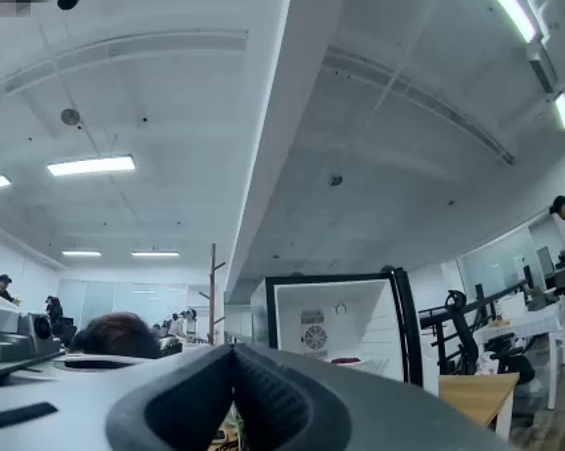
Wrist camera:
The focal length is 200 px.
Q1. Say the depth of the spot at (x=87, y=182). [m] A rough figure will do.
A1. I'd estimate 2.4 m.

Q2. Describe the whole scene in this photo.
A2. A wide, distorted view shows an indoor workspace with a high pale ceiling, lit strip lights and a large beam running across it. The dark tips of a gripper are at the bottom, with a black-edged white box-like unit behind them. People and equipment are around the sides, and there is a wooden-topped table on the right.

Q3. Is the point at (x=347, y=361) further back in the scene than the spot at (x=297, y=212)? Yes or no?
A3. No

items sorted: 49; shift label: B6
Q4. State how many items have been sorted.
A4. 49 items

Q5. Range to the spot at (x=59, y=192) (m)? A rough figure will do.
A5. The spot at (x=59, y=192) sits about 2.3 m away.

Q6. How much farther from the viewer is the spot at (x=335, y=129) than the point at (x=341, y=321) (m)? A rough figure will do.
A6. Close to 1.9 m.

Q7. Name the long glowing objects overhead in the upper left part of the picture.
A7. They are ceiling lights.

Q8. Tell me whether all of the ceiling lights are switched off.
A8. No, they're lit.

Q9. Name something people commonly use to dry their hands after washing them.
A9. A towel

